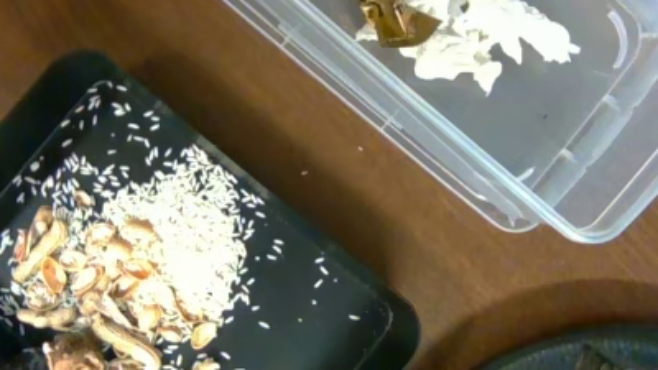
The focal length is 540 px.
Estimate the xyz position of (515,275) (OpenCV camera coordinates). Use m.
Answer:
(0.125, 0.061, 0.362)

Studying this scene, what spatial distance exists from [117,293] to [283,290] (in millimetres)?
106

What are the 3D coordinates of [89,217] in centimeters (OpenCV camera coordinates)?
(-15.4, 2.1, 34.0)

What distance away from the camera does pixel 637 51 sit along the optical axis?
0.367m

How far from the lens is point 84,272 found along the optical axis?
0.337 meters

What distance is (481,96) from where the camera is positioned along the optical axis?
36.0cm

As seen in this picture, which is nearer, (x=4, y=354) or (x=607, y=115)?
(x=4, y=354)

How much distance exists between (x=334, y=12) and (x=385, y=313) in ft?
0.662

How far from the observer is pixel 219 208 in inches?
13.64

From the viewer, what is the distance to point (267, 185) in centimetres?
35.1

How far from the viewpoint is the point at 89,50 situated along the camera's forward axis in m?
0.316

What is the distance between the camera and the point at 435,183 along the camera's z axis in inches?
14.18

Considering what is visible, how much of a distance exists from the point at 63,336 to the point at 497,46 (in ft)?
1.113

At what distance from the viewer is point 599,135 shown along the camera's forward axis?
1.174 feet

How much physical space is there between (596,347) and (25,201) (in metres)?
0.383

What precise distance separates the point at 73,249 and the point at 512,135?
11.69 inches

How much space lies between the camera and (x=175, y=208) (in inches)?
13.56

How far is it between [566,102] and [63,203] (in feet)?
1.113

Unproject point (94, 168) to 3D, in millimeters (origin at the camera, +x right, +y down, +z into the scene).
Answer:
(-152, -11, 341)

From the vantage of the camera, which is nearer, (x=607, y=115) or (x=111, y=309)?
(x=111, y=309)
